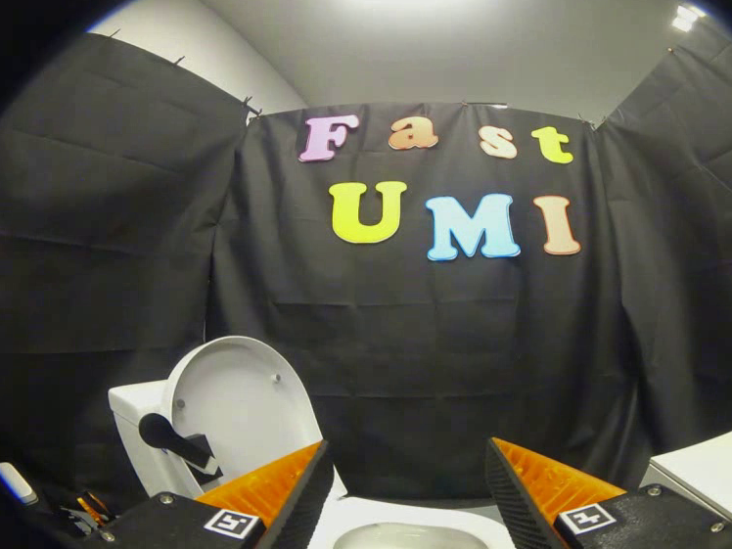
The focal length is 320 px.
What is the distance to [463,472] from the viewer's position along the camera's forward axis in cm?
96.1

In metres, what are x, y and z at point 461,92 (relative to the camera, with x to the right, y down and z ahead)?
(0.746, -1.890, 2.322)

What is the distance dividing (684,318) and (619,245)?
1.575ft

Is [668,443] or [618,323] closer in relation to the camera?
[668,443]

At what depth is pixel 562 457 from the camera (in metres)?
0.92

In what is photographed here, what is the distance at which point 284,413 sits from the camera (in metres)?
0.56

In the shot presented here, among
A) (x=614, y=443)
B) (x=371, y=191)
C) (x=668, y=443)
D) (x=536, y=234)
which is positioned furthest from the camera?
(x=371, y=191)

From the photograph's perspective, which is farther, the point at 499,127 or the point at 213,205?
the point at 499,127

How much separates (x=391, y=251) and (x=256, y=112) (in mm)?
1332

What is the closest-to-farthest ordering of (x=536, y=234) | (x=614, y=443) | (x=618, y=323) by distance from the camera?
(x=614, y=443) < (x=618, y=323) < (x=536, y=234)

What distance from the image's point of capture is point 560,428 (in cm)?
95.5

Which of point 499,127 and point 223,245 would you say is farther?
point 499,127

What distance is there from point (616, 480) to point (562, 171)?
1.56 m

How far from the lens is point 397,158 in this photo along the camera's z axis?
1.42 m

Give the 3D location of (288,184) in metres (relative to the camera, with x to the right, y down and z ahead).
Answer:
(-0.348, -0.455, 1.334)

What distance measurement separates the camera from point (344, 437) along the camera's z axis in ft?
3.45

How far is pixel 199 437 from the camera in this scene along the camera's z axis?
334 millimetres

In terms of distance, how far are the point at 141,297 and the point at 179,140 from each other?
754 millimetres

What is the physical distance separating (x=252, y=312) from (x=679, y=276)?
1533 mm

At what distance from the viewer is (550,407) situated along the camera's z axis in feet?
3.24

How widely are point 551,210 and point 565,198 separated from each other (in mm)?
129

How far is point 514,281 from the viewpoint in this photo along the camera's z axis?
1.15m

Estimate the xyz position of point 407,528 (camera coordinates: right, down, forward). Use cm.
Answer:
(5.4, 53.4, 40.7)
